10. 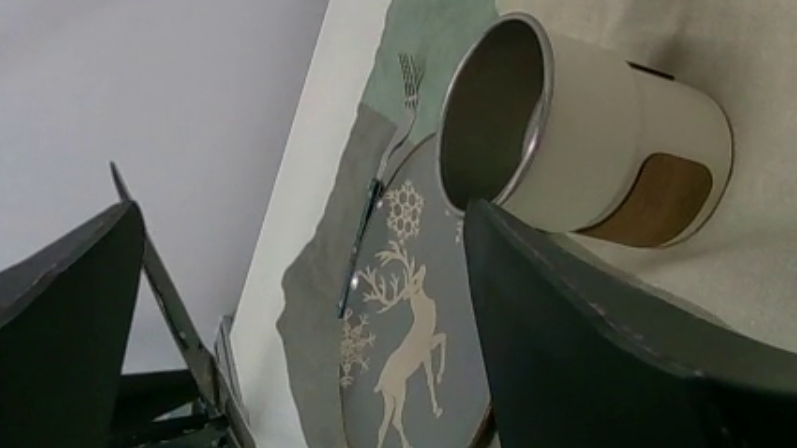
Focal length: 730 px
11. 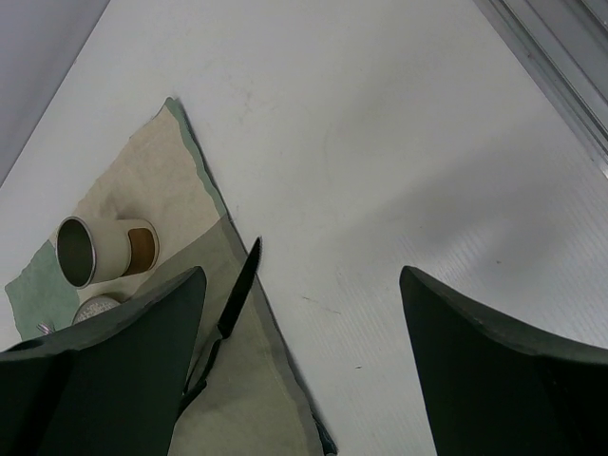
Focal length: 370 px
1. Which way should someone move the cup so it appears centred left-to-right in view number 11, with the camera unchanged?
right
